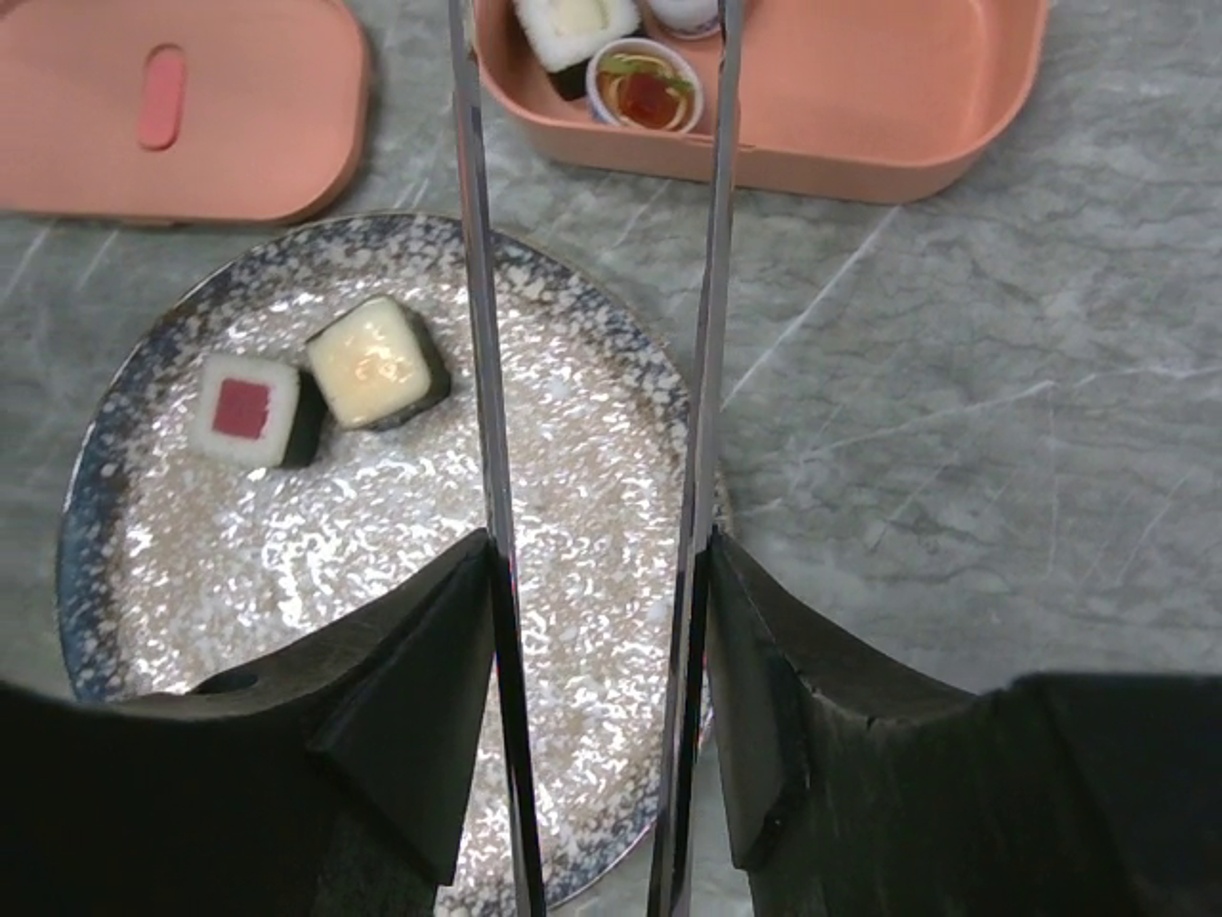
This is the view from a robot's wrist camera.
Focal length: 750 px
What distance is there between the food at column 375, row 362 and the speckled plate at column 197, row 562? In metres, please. 0.119 m.
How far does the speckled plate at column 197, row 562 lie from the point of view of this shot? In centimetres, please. 30.6 cm.
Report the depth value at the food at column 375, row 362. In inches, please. 10.8 in.
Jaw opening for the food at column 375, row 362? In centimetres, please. 4.4 cm.
